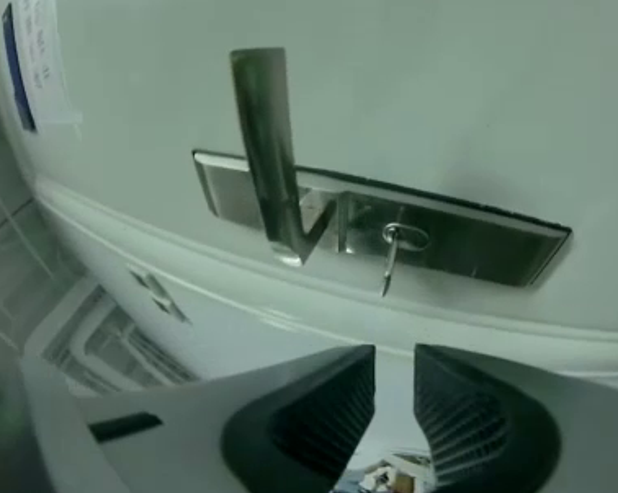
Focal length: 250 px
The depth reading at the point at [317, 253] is 0.253 metres.
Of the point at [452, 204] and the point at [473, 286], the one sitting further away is the point at [473, 286].
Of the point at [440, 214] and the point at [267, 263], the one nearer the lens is the point at [440, 214].
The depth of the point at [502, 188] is 0.127 metres.
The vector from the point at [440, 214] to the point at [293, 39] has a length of 0.152 metres.
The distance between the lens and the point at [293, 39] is 0.128 metres.
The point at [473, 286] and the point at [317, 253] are 0.158 metres apart.
